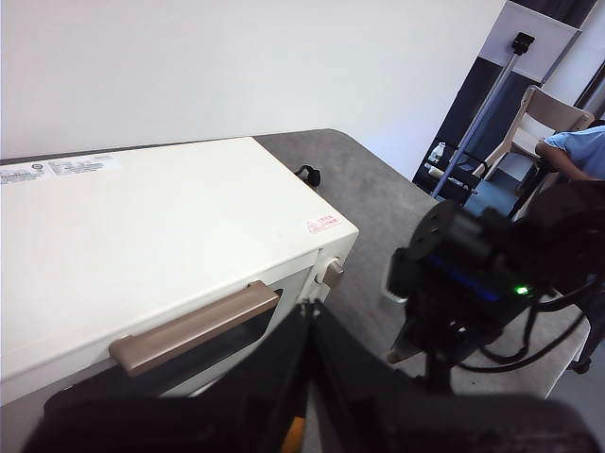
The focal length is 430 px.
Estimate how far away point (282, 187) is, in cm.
49.0
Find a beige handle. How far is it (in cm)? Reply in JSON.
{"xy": [139, 353], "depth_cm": 29.0}
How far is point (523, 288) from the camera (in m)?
0.342
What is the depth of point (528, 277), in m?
0.339
